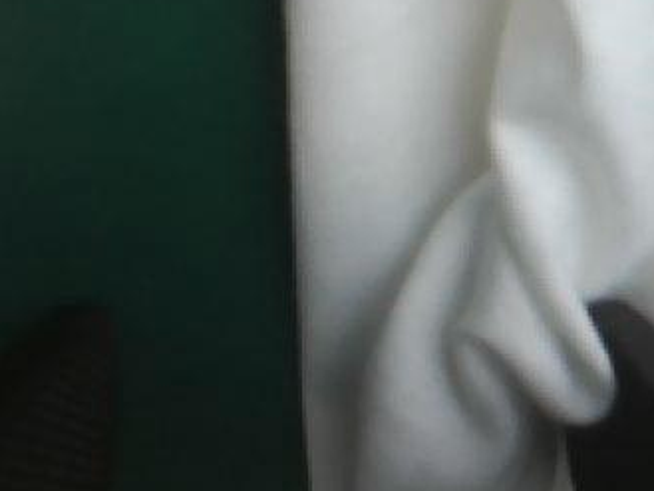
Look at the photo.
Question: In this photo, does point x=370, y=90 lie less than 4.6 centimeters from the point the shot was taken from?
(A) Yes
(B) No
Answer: B

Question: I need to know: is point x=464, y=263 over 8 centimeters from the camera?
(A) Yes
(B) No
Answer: A

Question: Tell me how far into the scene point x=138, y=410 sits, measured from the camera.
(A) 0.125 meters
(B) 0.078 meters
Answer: A

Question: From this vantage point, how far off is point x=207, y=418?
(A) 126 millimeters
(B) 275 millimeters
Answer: A

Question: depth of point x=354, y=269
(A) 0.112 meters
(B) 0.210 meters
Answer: A

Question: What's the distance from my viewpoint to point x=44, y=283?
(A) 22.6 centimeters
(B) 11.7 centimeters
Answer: B

